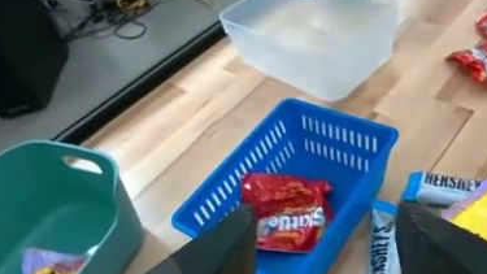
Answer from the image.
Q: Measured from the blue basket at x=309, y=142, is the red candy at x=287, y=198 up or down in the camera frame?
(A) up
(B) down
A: B
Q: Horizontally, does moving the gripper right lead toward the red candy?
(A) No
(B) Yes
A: A
